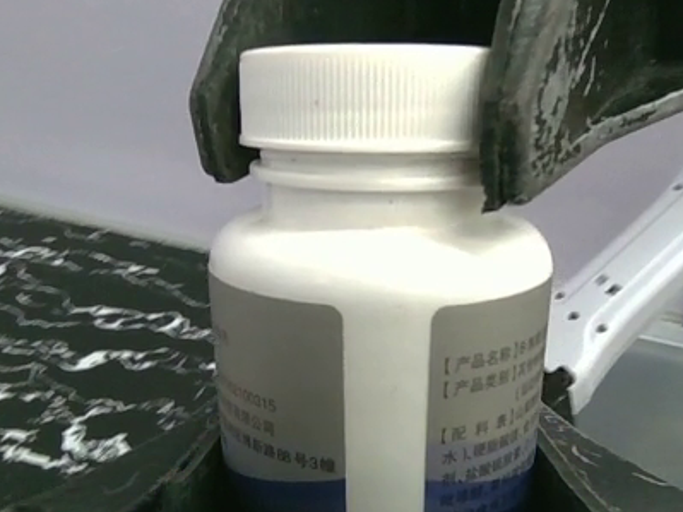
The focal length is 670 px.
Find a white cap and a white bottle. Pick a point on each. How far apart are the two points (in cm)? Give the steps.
White cap: at (308, 98), depth ~ 7.9 cm
White bottle: at (380, 305), depth ~ 7.8 cm
Gap across the image ~ 2.6 cm
Depth gap = 7.9 - 7.8 = 0.1 cm
Total distance = sqrt(gap across the image**2 + depth gap**2) = sqrt(2.6**2 + 0.1**2) = 2.6 cm
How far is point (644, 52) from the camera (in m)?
0.114
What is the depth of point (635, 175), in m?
0.650
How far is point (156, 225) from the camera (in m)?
0.718
